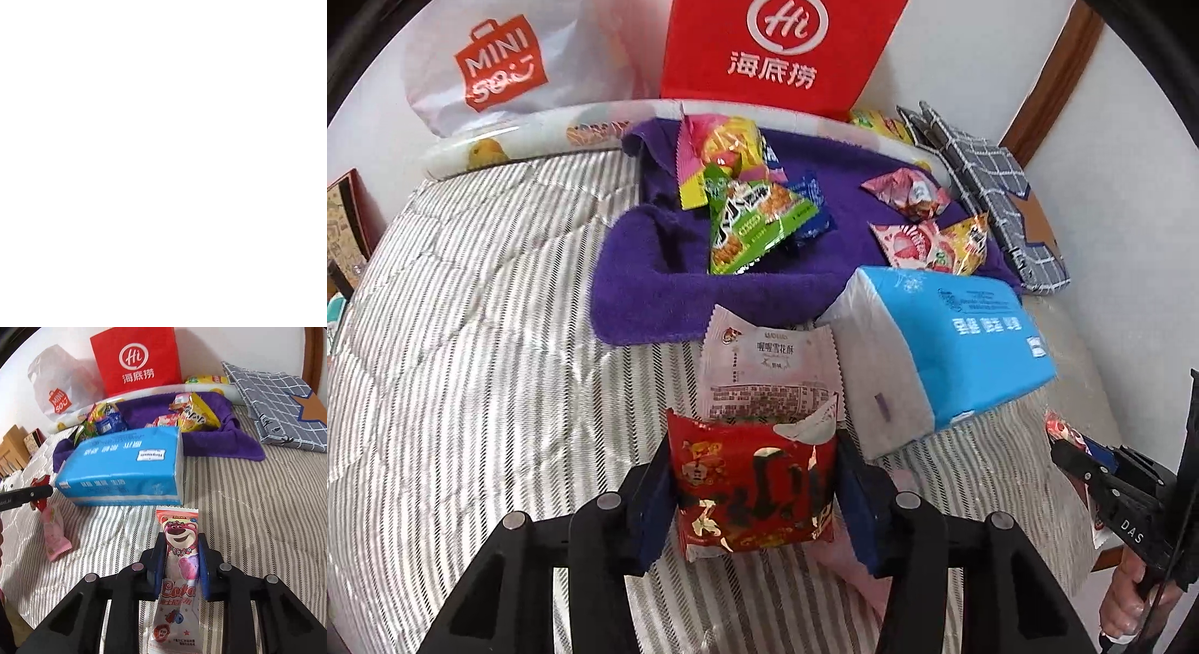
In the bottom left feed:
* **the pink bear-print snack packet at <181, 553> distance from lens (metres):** 0.098
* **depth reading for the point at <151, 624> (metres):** 0.102
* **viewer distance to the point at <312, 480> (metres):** 0.153
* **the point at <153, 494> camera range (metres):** 0.158
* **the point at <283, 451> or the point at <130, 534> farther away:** point at <283, 451>
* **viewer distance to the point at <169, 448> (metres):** 0.148
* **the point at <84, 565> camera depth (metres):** 0.148
